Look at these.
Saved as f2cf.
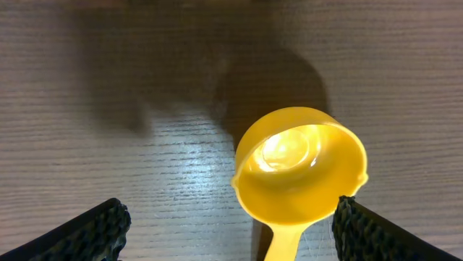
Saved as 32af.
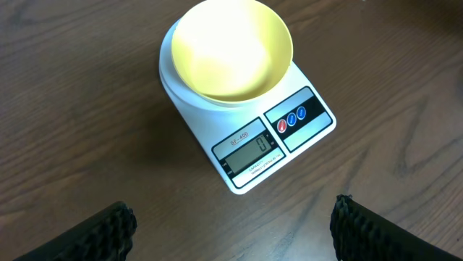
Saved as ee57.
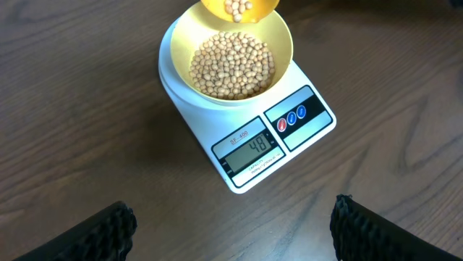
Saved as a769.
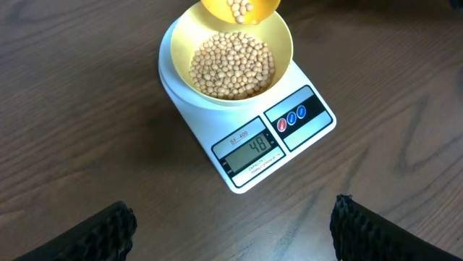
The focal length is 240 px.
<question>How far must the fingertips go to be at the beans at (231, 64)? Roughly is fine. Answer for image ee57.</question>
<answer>Around 20 centimeters</answer>
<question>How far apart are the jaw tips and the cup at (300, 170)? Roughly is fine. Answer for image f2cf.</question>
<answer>Around 7 centimeters</answer>
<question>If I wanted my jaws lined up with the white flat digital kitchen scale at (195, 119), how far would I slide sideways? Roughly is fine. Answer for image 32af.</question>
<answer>Left 4 centimeters</answer>
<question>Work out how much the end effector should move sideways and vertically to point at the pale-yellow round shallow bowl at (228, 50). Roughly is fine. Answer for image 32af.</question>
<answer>Left 1 centimeter, then up 4 centimeters</answer>
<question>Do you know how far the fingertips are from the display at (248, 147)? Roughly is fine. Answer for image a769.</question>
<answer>Around 17 centimeters</answer>
